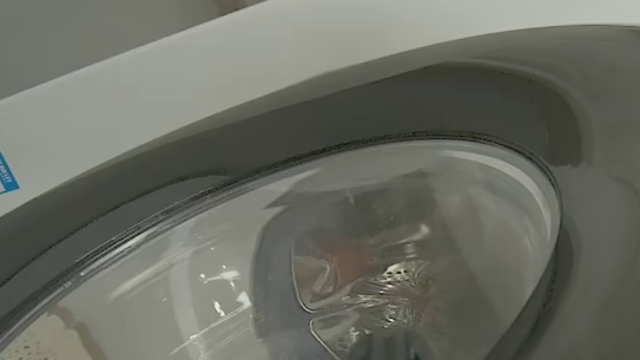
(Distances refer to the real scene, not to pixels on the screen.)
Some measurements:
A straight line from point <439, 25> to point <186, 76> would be 193 millimeters long.
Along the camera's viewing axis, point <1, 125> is 534 millimeters out.
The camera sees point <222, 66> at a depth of 439 millimeters.
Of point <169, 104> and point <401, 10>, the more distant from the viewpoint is point <169, 104>.
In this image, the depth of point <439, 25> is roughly 373 millimeters.
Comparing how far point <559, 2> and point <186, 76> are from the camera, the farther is point <186, 76>.
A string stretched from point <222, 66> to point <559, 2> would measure 236 millimeters.
